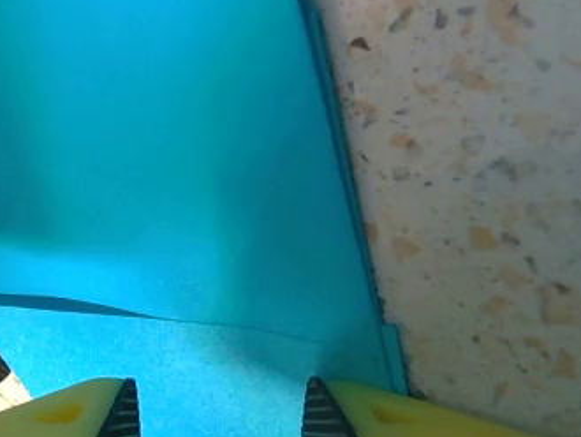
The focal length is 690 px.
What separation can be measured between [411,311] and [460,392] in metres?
0.01

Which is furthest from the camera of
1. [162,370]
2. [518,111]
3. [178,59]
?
[162,370]

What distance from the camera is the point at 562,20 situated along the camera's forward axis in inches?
2.53

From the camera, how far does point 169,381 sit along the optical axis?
113 mm

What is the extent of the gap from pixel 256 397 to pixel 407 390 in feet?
0.08

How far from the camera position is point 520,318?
0.249 ft

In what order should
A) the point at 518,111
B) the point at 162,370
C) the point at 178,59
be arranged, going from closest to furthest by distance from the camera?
the point at 518,111
the point at 178,59
the point at 162,370

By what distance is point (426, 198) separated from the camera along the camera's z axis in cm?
7.8

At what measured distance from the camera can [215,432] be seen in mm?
110

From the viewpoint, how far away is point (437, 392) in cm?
8.5

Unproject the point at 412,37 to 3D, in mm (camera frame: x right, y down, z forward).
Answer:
(13, -19, 73)

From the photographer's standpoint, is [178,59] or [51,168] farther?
[51,168]

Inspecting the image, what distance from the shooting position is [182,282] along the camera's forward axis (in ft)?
0.34

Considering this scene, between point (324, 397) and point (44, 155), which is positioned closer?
point (324, 397)

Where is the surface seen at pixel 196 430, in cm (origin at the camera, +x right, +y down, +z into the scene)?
(-1.5, 3.4, 11.3)

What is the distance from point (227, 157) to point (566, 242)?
1.64 inches

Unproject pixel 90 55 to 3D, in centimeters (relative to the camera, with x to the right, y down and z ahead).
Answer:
(-3.0, -2.5, 10.1)

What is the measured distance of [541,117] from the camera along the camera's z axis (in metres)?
0.07

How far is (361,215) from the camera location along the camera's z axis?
8.4 centimetres

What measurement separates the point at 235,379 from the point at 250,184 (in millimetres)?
31

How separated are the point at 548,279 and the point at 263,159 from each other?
0.04m

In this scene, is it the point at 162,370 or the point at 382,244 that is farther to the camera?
the point at 162,370

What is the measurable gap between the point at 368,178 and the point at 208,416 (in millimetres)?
50
